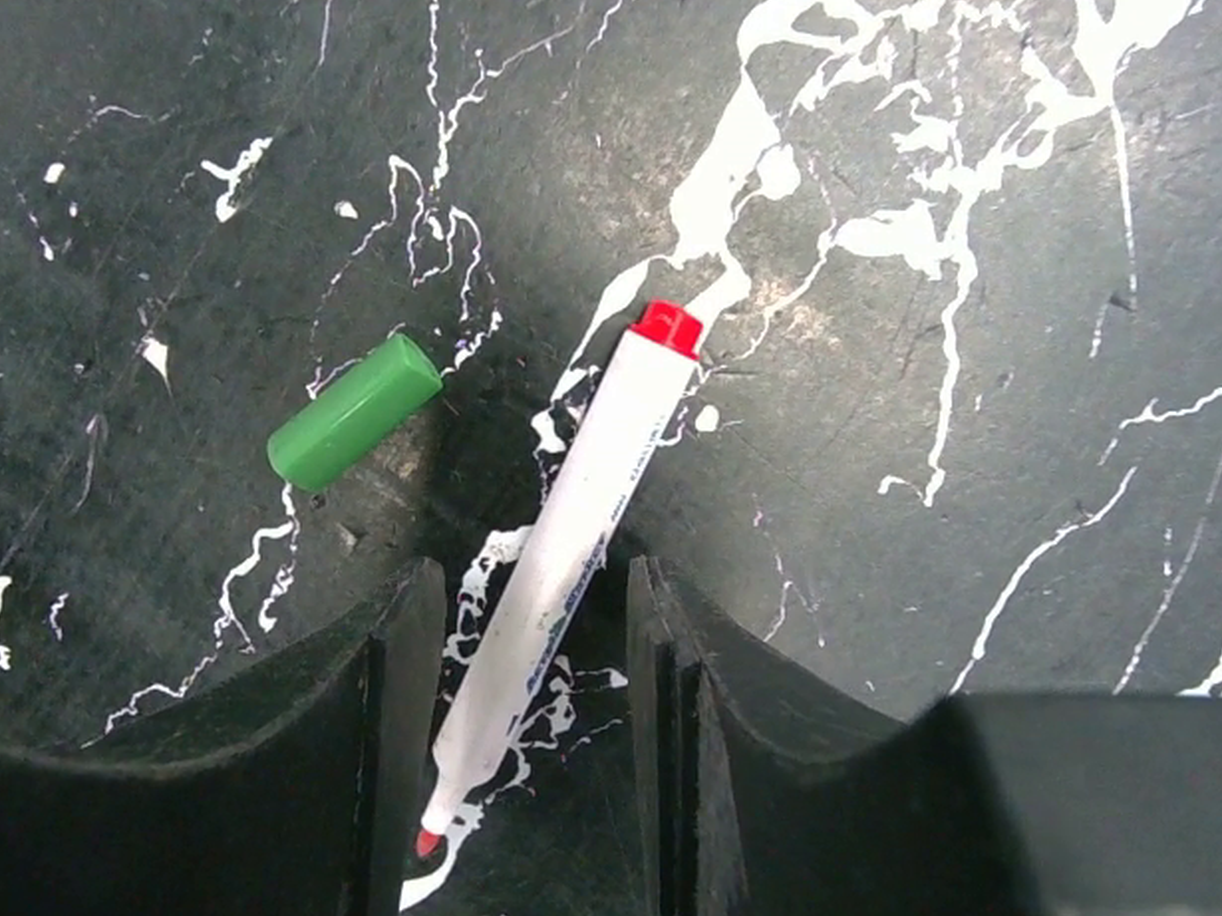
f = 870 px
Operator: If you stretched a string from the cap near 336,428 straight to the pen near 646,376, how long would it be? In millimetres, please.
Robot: 53 mm
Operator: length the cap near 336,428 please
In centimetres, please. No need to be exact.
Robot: 3 cm
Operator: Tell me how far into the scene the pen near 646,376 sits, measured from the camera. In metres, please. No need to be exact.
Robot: 0.14 m
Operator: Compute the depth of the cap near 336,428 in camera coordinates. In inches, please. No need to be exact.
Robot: 6 in
